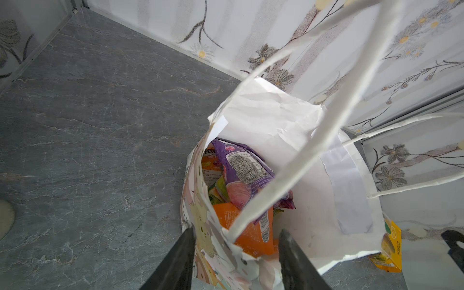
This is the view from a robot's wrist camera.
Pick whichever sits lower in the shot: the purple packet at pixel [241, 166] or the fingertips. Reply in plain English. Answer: In the shot, the fingertips appear lower than the purple packet at pixel [241, 166].
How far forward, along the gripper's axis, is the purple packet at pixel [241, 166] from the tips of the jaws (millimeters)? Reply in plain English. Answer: To be level with the purple packet at pixel [241, 166], the gripper must still advance 139 millimeters.
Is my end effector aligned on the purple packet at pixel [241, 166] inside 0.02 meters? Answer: no
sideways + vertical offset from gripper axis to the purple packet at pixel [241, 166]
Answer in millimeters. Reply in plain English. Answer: The in-plane displacement from the gripper axis to the purple packet at pixel [241, 166] amounts to 8 millimeters right and 48 millimeters down.
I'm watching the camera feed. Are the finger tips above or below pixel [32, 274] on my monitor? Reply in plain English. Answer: The finger tips appear above pixel [32, 274] in the image.
